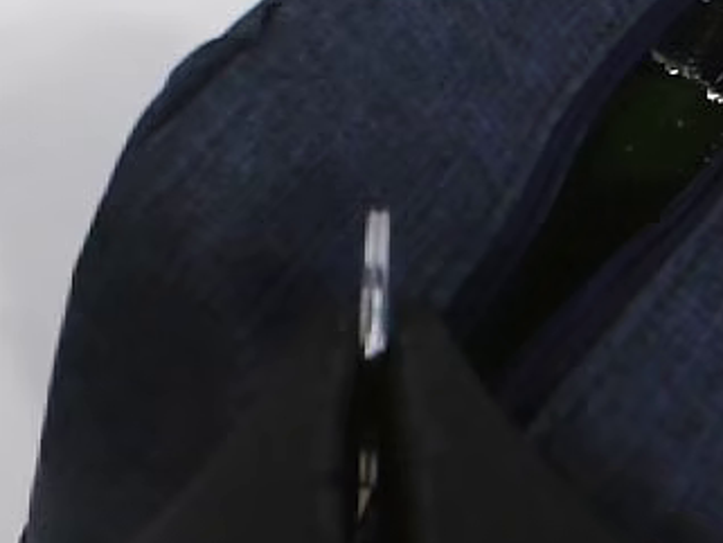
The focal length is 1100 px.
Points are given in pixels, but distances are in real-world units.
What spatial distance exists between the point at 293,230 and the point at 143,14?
15.02 inches

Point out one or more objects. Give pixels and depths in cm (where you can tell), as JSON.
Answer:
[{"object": "cucumber", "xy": [640, 154]}, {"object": "lunch bag", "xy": [329, 188], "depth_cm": 12.3}]

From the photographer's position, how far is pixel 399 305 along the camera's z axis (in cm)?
11.5

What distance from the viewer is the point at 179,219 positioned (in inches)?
4.87

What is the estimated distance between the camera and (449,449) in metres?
0.089

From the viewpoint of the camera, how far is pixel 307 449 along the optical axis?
89 millimetres

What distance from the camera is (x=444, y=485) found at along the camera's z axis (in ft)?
0.276

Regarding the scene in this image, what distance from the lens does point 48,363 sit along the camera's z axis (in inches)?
14.29

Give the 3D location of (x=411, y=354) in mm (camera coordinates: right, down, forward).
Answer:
(5, 8, 103)

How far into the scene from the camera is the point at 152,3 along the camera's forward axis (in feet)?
1.579

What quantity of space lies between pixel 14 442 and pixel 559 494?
0.291 m

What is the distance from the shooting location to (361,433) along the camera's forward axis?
0.345 ft

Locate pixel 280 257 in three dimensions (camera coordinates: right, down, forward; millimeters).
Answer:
(-9, -2, 121)
